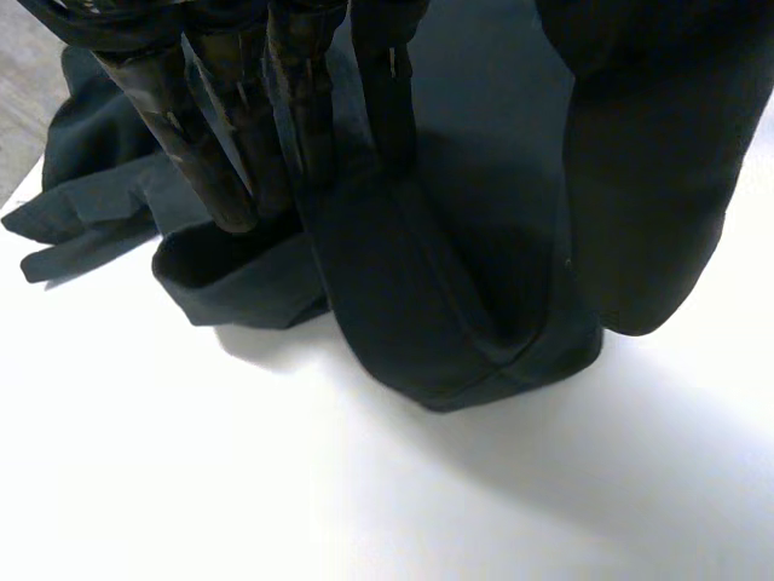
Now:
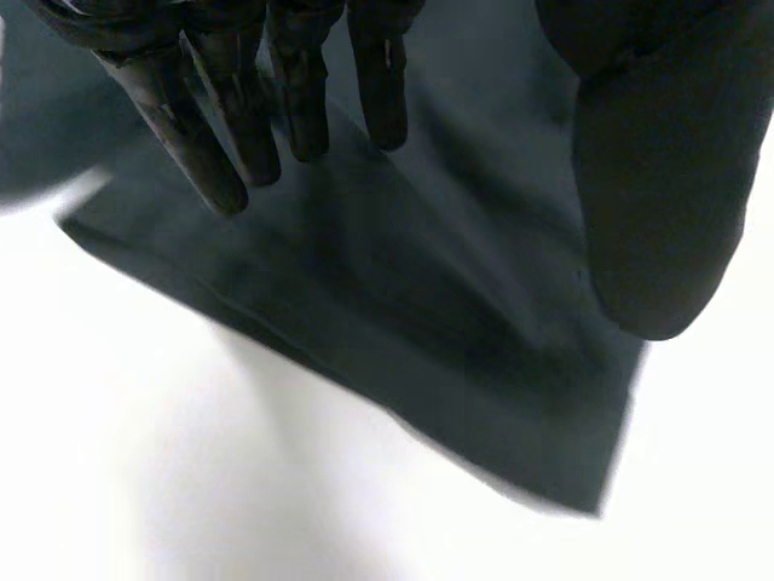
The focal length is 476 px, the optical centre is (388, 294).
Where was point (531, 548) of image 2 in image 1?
out of view
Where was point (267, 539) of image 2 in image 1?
out of view
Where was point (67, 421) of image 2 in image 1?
out of view
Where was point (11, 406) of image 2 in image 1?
out of view
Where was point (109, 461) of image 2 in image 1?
out of view
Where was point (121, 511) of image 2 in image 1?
out of view
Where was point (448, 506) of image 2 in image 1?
out of view
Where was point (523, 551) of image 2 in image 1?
out of view
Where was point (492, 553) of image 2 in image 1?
out of view
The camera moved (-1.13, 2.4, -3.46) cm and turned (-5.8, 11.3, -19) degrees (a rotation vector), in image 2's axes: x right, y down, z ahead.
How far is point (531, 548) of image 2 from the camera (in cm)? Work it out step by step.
In image 1: out of view, so can't triangulate
Depth ≈ 16.5 cm
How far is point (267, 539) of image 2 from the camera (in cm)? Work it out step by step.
In image 1: out of view, so can't triangulate
Depth ≈ 16.5 cm
